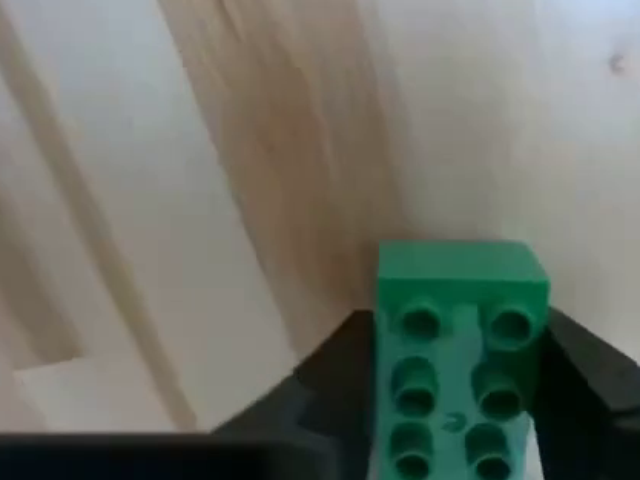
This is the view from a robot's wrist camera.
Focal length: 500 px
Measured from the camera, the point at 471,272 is 3 in away.
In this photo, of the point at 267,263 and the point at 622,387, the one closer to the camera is the point at 622,387.
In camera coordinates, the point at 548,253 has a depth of 4 in.
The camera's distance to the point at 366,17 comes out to 4 in.
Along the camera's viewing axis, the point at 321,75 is 4 in out.
